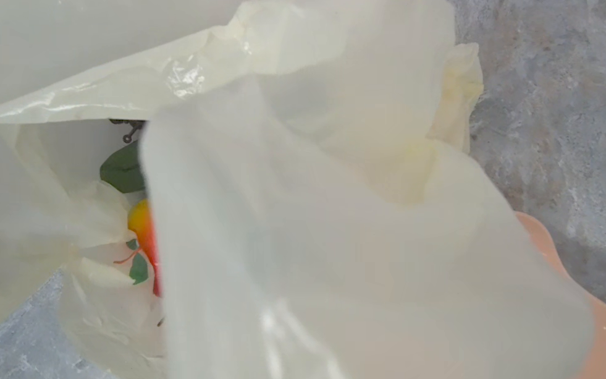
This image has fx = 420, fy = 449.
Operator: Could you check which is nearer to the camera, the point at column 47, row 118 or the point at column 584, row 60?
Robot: I'd say the point at column 47, row 118.
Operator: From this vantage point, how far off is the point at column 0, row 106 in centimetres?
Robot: It's roughly 15.6 cm from the lens.
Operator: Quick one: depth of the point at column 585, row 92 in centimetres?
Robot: 33.4 cm, roughly.
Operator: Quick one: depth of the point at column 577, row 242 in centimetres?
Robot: Approximately 32.0 cm.
